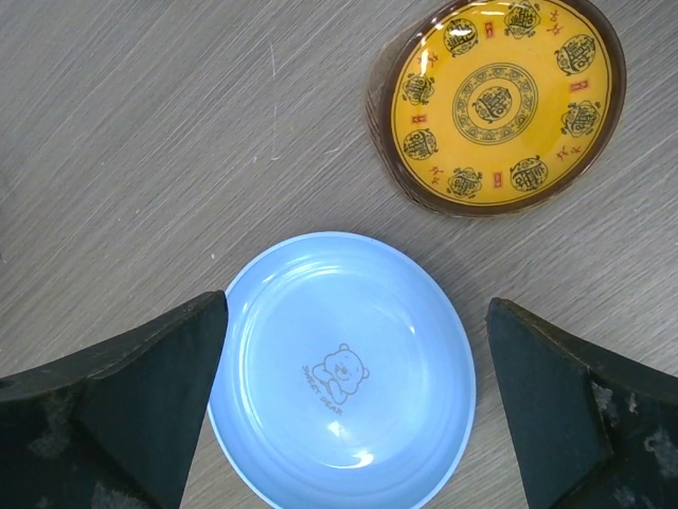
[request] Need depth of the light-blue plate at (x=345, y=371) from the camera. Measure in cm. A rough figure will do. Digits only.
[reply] 33
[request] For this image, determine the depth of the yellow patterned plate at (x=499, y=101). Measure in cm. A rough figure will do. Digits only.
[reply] 29
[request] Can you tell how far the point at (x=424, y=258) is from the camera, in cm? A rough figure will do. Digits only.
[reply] 32
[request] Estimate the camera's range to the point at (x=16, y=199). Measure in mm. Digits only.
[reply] 475
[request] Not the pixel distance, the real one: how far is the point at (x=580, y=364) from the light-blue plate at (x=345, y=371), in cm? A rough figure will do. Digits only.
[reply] 26
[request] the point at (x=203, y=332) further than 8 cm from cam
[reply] yes
